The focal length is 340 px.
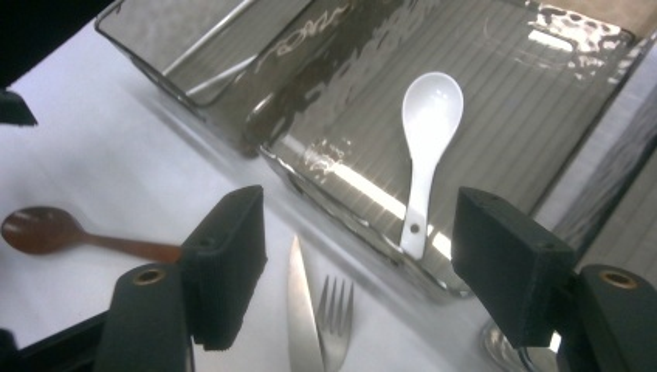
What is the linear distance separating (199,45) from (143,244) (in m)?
0.205

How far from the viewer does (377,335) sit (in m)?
0.213

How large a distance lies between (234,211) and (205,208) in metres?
0.204

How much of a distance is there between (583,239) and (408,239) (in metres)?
0.109

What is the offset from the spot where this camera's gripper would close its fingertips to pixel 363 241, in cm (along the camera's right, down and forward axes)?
(1.6, 3.2, 12.3)

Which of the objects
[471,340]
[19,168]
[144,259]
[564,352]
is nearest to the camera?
[564,352]

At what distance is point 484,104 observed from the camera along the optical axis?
0.260 m

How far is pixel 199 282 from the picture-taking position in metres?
0.067

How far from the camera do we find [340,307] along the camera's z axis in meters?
0.223

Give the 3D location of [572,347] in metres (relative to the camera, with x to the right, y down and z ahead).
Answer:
(0.047, 0.031, 0.064)

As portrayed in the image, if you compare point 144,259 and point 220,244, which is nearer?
point 220,244

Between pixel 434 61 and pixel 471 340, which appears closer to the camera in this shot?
pixel 471 340

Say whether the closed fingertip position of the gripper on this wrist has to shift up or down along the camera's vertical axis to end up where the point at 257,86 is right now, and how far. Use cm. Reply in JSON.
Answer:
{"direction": "up", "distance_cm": 7.6}

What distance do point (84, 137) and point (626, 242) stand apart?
44.7cm

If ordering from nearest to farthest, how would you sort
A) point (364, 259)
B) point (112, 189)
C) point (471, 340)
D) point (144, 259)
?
point (471, 340)
point (364, 259)
point (144, 259)
point (112, 189)

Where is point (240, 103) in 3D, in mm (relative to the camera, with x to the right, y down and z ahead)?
(-59, -57, 229)

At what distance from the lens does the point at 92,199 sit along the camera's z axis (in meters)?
0.297

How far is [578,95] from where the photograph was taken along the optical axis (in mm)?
248

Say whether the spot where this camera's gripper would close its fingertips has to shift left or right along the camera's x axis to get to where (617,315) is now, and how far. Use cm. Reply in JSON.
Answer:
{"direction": "right", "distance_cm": 3.9}

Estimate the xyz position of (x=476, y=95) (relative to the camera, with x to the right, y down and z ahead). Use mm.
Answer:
(117, -71, 264)

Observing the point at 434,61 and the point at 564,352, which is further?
the point at 434,61

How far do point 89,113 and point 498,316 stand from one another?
1.304 ft

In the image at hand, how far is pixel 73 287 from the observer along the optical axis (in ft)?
0.875

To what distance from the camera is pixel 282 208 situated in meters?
0.260

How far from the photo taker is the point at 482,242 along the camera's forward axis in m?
0.086

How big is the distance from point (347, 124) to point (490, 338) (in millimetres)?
179

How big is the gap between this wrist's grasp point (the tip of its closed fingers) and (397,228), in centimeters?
13.1
